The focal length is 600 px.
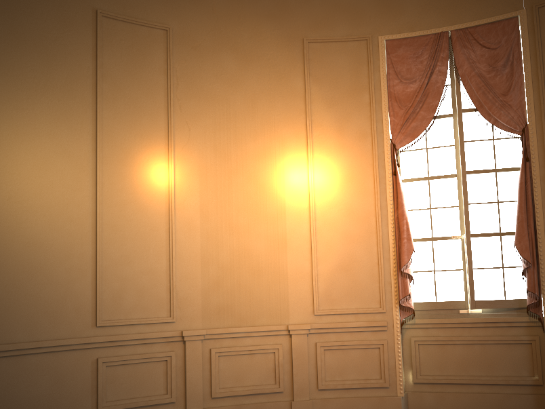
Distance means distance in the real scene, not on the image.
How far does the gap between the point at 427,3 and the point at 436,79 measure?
0.81m

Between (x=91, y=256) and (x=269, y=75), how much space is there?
2.49 metres

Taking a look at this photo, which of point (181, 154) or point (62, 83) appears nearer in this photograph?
point (62, 83)

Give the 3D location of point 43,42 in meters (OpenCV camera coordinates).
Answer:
(-1.91, -1.36, 5.21)

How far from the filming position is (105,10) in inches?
221

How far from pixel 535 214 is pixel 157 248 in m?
3.47

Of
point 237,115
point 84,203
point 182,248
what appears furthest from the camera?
point 237,115

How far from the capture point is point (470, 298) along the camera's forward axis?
221 inches

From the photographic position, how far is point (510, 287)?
5566mm

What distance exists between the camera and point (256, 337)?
5.73 m

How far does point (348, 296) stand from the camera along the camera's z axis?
584 centimetres

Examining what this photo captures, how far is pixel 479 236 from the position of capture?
569 centimetres

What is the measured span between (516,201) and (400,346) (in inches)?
70.1

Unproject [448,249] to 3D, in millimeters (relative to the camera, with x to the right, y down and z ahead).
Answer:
(1752, 445, 5889)

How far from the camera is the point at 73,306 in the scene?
507 centimetres

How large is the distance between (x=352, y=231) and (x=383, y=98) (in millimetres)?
1386

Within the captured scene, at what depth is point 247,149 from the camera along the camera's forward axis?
19.6 feet

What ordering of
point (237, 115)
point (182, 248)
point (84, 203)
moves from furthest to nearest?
point (237, 115), point (182, 248), point (84, 203)

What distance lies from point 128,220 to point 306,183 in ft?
5.74

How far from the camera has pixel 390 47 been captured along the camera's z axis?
613 cm

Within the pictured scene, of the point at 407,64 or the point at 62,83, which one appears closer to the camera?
the point at 62,83

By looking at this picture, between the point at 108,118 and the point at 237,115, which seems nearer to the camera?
the point at 108,118

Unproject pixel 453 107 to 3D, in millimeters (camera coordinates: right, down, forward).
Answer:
(1835, -981, 6026)
